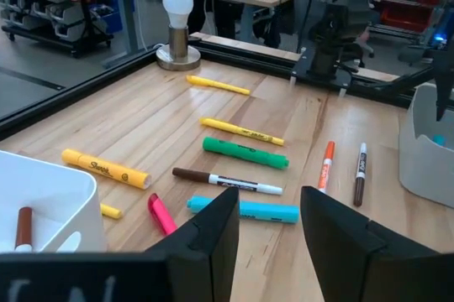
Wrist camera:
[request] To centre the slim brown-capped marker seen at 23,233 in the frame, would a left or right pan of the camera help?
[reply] left
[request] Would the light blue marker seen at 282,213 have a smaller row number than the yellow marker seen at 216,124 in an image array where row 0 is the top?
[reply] no
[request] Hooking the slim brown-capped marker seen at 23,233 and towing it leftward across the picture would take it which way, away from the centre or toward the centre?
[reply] away from the centre
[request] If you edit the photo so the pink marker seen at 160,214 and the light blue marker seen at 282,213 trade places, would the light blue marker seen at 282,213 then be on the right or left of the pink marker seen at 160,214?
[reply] left
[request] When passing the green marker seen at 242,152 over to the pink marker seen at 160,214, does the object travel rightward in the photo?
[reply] no
